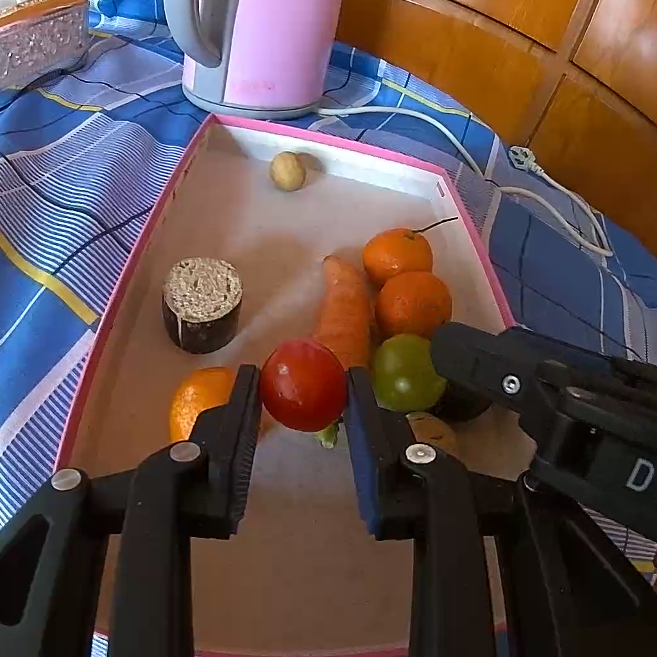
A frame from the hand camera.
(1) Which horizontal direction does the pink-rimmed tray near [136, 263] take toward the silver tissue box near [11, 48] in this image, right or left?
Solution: Left
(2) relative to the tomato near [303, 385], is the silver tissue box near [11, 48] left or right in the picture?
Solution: Left
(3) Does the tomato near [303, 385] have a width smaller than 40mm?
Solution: Yes
